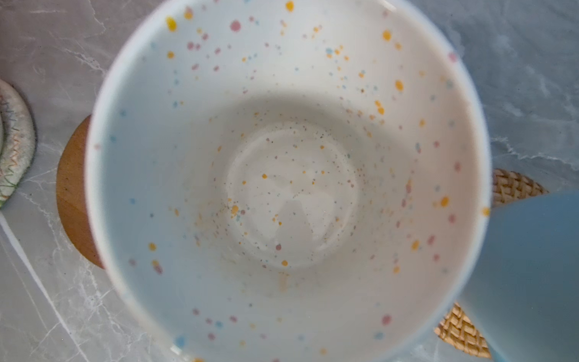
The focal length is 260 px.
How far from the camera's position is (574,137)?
163mm

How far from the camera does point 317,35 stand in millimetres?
73

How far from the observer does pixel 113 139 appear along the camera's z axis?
5.9 cm

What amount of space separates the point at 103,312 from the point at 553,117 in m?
0.322

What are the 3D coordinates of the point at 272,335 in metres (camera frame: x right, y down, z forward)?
(-0.004, 0.037, 0.065)

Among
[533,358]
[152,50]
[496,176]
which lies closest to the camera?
[152,50]

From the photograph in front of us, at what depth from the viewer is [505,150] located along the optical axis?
16.6cm

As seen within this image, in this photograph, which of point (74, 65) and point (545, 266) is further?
point (74, 65)

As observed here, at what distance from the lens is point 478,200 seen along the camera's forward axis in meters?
0.055

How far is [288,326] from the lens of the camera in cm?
7.0

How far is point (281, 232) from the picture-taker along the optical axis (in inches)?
5.34

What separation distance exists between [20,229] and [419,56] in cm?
25.7

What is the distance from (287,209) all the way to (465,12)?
0.590 ft

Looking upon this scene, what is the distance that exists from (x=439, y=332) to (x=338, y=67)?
159 mm

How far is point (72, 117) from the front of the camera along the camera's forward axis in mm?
191

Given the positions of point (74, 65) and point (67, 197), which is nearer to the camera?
point (67, 197)

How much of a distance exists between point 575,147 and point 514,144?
3.8 centimetres

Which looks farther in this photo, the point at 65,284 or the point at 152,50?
the point at 65,284

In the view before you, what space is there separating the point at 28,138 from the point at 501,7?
339 millimetres

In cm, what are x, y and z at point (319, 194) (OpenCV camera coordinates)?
(1.6, 0.7, 13.7)

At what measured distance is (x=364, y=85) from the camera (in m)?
0.083

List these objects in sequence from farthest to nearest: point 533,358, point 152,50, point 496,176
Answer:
point 496,176 → point 533,358 → point 152,50

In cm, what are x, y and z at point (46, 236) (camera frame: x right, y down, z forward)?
(-16.8, 3.6, 18.2)
